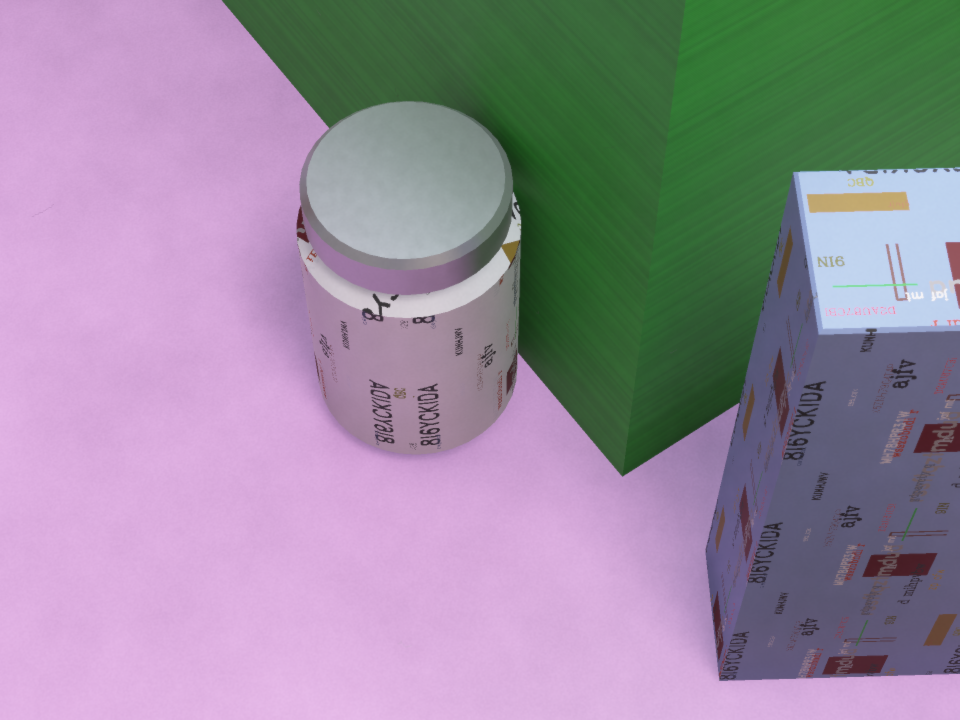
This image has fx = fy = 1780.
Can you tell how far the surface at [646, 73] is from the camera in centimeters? 38.6
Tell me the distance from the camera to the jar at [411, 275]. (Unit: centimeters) 45.0
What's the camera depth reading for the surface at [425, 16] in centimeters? 47.6
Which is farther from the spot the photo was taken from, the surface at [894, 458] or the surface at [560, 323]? surface at [560, 323]
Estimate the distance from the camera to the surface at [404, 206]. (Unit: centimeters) 45.6
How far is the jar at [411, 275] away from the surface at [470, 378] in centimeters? 5.5
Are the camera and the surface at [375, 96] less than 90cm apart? Yep
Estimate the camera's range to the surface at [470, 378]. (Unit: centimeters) 49.6
